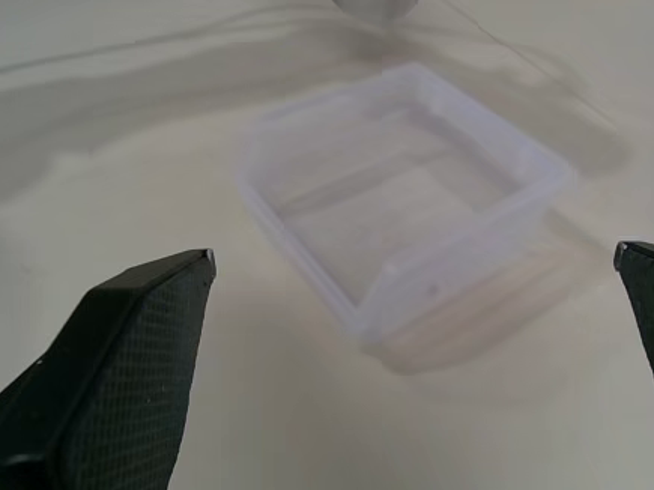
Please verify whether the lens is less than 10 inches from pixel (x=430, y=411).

Yep

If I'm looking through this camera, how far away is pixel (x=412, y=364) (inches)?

8.8 inches

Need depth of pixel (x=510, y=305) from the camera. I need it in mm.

243 millimetres

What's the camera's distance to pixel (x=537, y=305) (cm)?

24.2 centimetres

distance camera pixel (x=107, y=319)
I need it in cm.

7.2 centimetres

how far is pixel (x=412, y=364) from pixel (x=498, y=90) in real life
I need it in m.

0.215 metres

